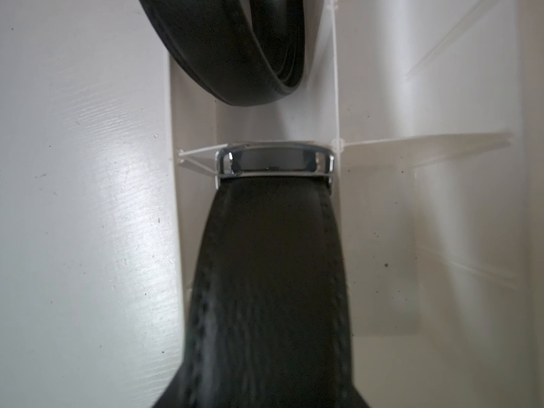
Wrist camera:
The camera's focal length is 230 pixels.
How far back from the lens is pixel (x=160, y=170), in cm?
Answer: 18.4
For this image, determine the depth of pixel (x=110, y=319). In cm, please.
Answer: 18.4
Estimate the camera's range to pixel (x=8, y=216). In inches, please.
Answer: 7.1
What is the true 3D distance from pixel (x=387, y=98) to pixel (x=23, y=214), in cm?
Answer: 30.4
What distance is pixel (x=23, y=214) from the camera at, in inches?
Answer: 7.1
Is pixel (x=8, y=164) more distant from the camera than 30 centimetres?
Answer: no
